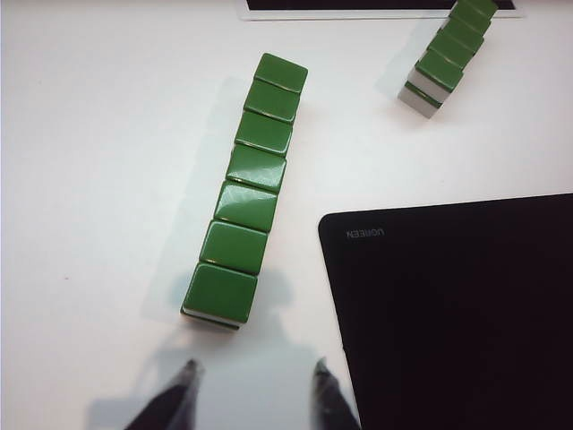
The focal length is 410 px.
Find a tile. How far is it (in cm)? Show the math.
Position in the image: (234, 246)
Opposite edges: (204, 239), (262, 254)
Apparent size = sqrt((262 - 204)^2 + (254 - 239)^2) = 60 px
Actual size: about 4.2 cm
Distance = focal length * actual size / apparent size = 410 * 4.2 / 60 = 28.7 cm
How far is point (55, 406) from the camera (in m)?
0.264
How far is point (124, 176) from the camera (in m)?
0.337
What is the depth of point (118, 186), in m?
0.333
